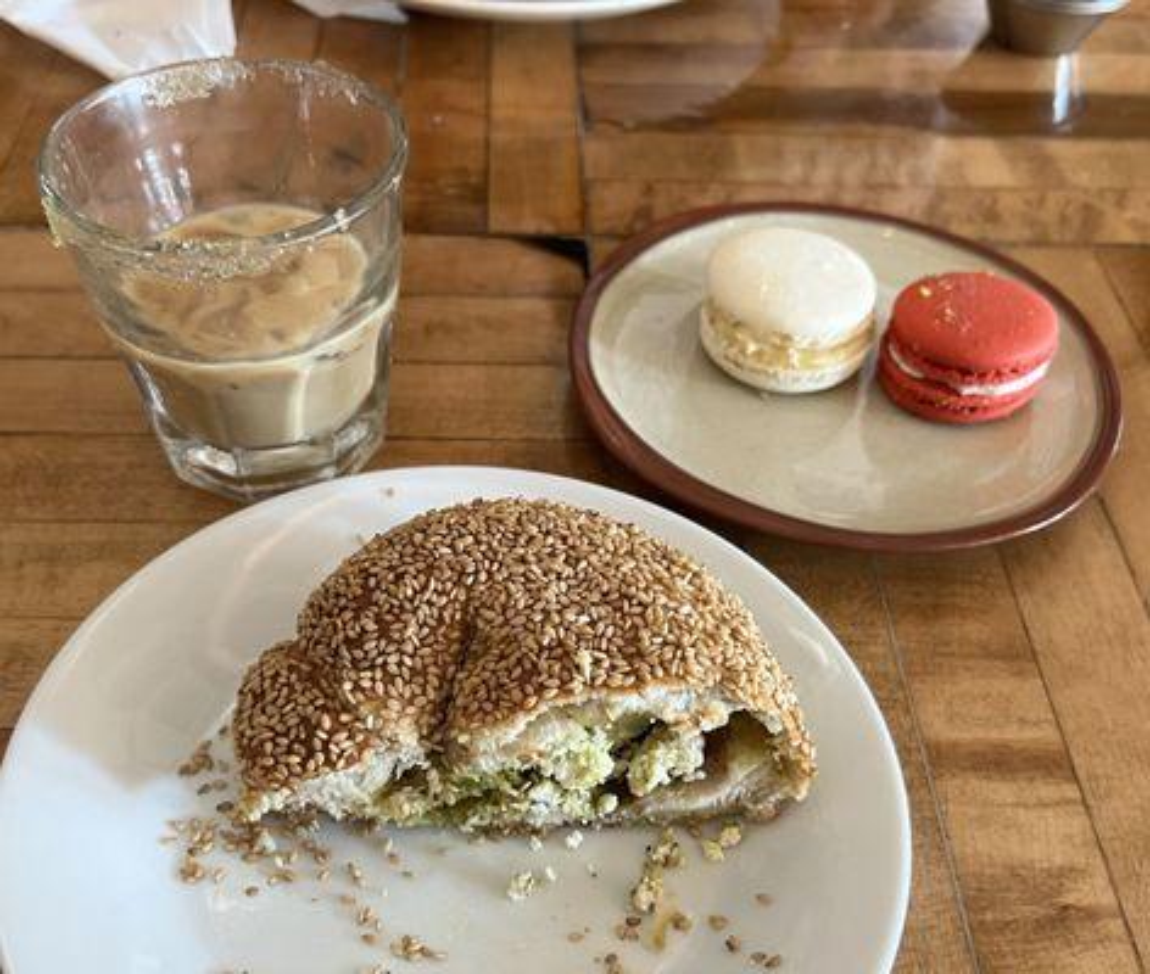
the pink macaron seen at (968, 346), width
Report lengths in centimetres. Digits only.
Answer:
4.8
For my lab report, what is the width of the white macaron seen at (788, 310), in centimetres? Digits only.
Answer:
4.5
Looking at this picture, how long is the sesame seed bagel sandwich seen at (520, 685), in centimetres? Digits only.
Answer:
11.6
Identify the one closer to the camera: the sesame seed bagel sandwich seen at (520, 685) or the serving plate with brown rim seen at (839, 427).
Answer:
sesame seed bagel sandwich
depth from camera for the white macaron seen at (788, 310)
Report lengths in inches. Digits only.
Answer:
19.6
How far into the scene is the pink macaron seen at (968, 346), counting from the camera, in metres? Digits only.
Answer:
0.492
